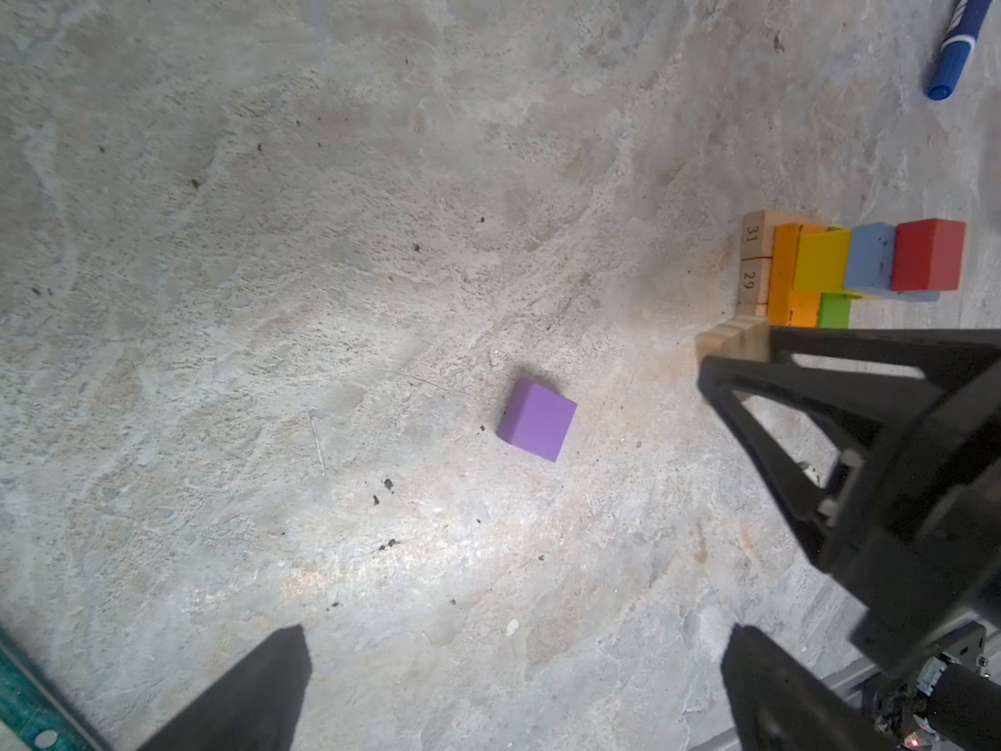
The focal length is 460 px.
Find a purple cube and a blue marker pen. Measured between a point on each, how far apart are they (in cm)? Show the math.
Purple cube: pixel (537, 416), depth ~ 22.1 cm
Blue marker pen: pixel (958, 29), depth ~ 33.0 cm
Offset in the image plane ~ 39.7 cm
Depth offset = 33.0 - 22.1 = 10.9 cm
Total distance = sqrt(offset in the image plane**2 + depth offset**2) = sqrt(39.7**2 + 10.9**2) = 41.2 cm
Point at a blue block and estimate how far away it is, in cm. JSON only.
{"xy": [871, 252], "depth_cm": 22.5}
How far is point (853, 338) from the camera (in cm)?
17.2
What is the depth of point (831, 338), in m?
0.178
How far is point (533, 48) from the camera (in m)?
0.212
